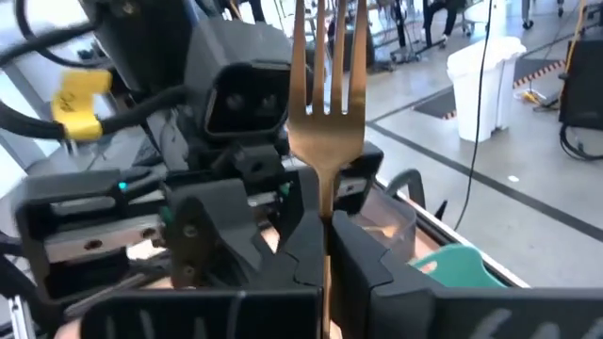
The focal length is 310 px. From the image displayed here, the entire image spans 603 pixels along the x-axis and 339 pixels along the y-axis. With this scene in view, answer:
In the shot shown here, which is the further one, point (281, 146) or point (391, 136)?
point (391, 136)

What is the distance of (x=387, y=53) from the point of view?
442.4cm

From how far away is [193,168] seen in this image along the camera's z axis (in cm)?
15.9

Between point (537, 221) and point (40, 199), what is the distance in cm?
189.0

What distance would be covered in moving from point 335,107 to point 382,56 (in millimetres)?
4800

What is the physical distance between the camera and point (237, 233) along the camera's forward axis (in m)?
0.13

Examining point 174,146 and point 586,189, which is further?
point 586,189

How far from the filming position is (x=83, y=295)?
0.13m

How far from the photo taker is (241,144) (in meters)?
0.16

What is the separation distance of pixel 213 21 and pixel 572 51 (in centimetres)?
237.4

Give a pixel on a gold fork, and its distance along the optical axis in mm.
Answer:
(327, 141), 99 mm

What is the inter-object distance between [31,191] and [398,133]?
274.8 cm

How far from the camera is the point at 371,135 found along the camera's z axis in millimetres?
2774

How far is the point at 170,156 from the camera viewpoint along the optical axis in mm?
183

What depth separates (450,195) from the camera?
1.83 metres

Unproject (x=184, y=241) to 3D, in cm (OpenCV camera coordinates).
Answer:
(-5.1, 3.1, 13.4)

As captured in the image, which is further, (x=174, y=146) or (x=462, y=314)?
(x=174, y=146)

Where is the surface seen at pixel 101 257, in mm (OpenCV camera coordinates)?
(-94, 41, 144)
